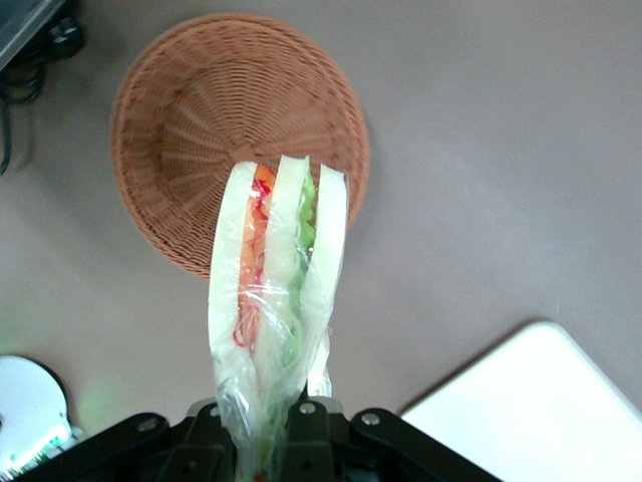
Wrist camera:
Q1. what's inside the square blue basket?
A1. the basket is actually round and brown, and it looks empty.

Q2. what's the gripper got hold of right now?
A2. it's holding a sandwich in clear plastic wrap.

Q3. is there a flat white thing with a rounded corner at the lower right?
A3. yes, there's a flat white object with a rounded corner there.

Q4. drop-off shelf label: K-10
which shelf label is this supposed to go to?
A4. it should go to the shelf labelled K-10.

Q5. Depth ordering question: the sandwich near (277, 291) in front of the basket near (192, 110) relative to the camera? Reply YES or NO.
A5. YES.

